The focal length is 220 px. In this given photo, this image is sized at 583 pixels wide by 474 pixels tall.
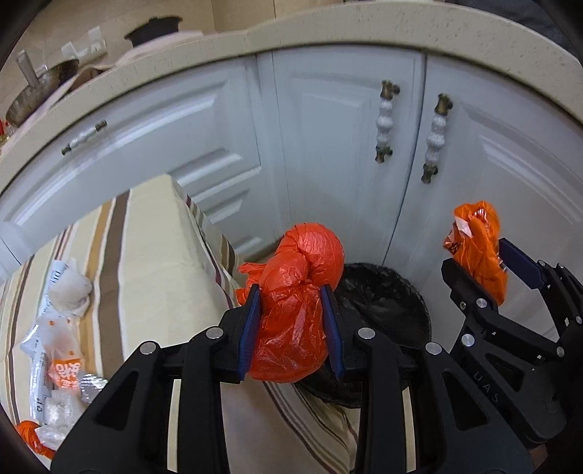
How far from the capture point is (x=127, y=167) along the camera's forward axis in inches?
14.84

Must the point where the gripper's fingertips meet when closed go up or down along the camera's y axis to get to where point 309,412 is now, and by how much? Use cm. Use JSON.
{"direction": "down", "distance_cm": 18.5}

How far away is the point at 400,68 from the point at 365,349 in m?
0.30

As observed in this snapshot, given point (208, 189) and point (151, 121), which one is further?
point (208, 189)

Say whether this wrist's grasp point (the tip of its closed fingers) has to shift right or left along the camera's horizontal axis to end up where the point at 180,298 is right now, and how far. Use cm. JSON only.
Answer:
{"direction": "left", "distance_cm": 8.5}

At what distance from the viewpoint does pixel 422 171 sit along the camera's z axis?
0.864ft

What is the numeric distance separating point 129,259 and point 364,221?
0.39 m

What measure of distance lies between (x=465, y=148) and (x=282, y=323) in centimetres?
27.0

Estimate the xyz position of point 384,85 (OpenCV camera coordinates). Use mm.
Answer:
(111, -180, 210)

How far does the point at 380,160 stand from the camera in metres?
0.28

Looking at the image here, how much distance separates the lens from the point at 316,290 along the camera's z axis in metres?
0.11

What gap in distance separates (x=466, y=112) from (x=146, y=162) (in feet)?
1.88

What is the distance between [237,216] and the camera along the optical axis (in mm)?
666

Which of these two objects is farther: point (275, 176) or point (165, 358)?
point (275, 176)

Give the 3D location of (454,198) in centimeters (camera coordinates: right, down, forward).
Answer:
(21.5, -4.9, 23.8)

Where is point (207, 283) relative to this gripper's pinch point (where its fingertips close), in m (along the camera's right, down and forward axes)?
(-0.071, 0.005, 0.045)

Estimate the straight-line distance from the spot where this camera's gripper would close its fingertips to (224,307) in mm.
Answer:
74

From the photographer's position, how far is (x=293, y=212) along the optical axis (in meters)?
0.68

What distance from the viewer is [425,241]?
0.32 metres

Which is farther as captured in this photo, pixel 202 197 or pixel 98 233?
pixel 202 197

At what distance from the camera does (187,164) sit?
1.567 ft

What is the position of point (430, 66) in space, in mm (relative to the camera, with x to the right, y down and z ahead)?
(161, -196, 167)

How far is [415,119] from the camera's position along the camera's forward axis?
22.6 cm

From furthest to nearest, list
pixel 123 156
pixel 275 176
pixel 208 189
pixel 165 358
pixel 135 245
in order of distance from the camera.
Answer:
pixel 275 176 → pixel 208 189 → pixel 123 156 → pixel 135 245 → pixel 165 358

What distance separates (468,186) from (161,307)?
347 mm

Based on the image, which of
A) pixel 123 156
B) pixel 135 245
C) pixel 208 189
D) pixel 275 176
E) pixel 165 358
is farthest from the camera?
pixel 275 176
